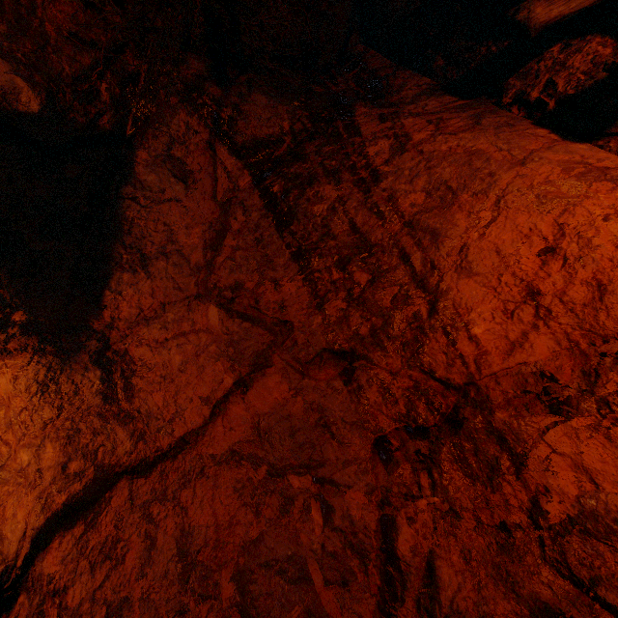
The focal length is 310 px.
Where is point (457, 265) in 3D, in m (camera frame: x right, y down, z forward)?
(0.71, -0.21, 1.48)

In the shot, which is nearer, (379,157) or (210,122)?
(379,157)

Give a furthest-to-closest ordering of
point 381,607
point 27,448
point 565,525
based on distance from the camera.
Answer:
1. point 27,448
2. point 381,607
3. point 565,525

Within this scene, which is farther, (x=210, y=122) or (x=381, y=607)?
(x=210, y=122)

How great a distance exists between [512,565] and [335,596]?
72 centimetres

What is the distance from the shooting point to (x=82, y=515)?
1666 mm

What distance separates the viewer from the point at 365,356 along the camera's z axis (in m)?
1.53

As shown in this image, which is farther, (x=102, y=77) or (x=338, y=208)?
(x=102, y=77)

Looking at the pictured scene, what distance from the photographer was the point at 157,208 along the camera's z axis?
2.48 meters

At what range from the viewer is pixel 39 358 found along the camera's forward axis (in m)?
2.01

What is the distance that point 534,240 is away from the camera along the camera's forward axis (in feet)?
4.35

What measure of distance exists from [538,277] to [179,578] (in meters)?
2.18

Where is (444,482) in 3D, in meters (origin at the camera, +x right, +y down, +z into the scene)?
(0.55, 0.71, 1.26)

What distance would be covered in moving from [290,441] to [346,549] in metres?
0.51

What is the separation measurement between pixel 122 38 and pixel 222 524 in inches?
120

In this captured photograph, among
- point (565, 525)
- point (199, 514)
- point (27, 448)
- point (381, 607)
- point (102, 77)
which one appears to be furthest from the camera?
point (102, 77)

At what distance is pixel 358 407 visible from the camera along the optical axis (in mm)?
1489

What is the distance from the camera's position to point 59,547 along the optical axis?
5.28 ft

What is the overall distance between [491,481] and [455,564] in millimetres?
341

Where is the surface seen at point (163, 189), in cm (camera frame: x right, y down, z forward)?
(-117, -96, 249)

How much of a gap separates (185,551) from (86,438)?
0.90 metres

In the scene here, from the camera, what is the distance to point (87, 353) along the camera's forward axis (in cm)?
212

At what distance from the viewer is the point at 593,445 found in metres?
1.03
